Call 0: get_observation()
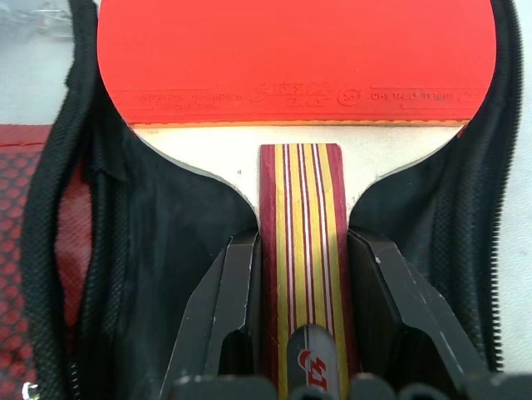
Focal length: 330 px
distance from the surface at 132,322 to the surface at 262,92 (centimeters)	8
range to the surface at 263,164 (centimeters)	10
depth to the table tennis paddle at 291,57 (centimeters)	11
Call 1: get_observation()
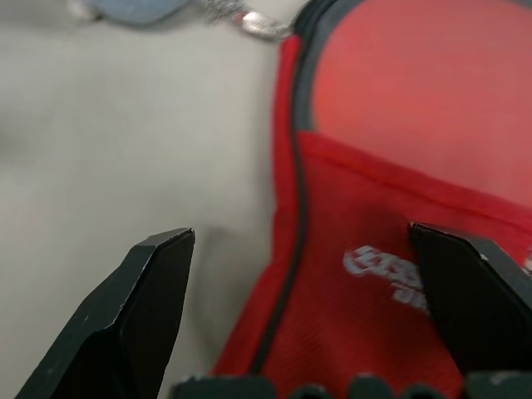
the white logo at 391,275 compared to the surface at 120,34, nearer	white logo at 391,275
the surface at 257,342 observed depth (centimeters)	9
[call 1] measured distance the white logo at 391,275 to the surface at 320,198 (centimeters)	3
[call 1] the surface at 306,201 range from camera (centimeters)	11
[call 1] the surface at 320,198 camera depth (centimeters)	11
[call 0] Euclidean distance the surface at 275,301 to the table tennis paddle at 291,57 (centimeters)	8
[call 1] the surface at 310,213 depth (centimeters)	10
